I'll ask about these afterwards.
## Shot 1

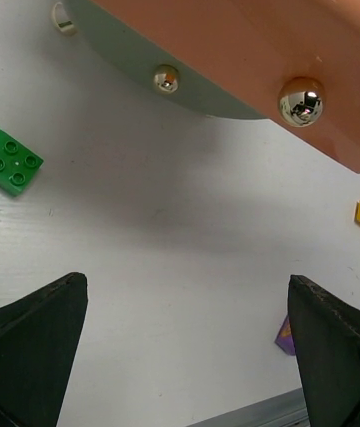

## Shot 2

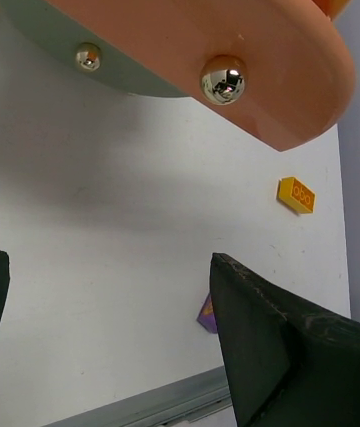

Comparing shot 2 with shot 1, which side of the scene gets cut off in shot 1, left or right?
right
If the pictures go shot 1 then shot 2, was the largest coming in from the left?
no
